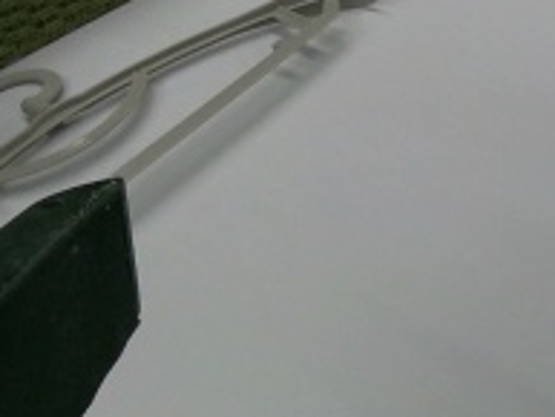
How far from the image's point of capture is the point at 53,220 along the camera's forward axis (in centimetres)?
8.3

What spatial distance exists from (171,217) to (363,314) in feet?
0.376

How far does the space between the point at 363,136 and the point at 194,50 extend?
0.153 m

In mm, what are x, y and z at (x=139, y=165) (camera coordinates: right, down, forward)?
(-73, -24, 352)

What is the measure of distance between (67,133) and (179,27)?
0.123m

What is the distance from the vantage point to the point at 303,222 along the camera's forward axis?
300 mm

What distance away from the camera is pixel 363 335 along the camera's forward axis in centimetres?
25.1

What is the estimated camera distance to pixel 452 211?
0.932 feet

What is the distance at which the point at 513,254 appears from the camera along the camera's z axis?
0.852 feet

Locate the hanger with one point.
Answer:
[205, 38]

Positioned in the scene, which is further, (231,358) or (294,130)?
(294,130)

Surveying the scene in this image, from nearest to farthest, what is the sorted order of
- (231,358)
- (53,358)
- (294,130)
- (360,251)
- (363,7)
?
(53,358)
(231,358)
(360,251)
(294,130)
(363,7)

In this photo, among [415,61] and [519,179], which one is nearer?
[519,179]

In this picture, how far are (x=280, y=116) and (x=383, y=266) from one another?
0.414ft

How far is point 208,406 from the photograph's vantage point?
0.803 ft

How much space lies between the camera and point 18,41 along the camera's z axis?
464 mm

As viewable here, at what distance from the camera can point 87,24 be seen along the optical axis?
1.616 feet

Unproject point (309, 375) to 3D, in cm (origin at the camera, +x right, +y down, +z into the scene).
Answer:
(1.3, 6.3, 24.4)
